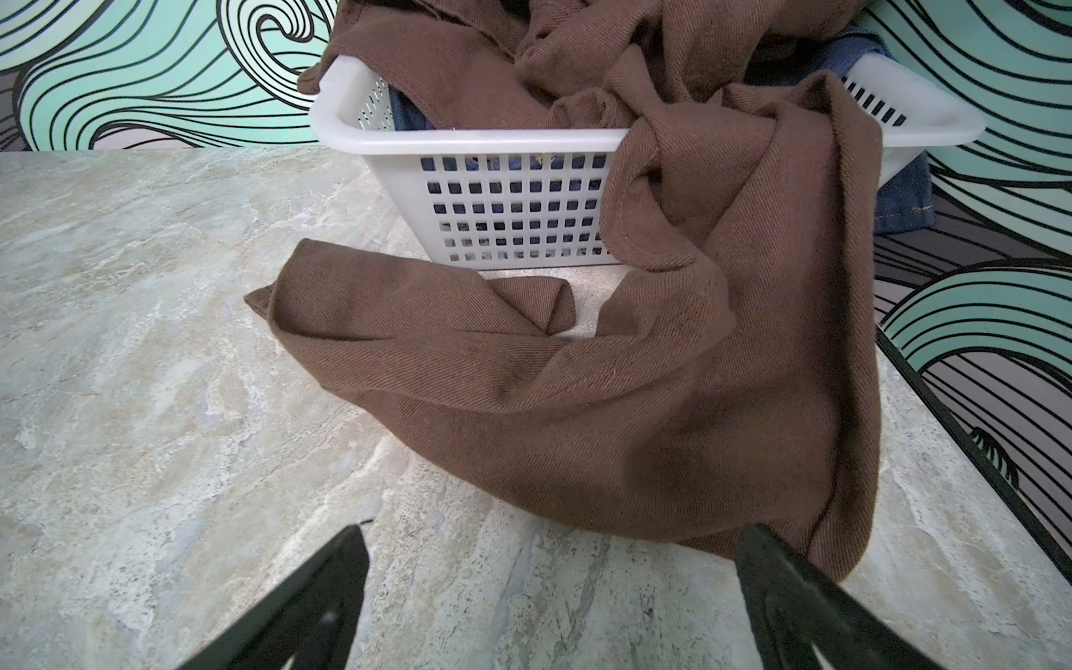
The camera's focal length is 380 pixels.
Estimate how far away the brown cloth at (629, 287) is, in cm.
18.4
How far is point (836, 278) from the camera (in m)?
0.173
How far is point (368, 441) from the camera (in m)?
0.190
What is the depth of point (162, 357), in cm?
21.7
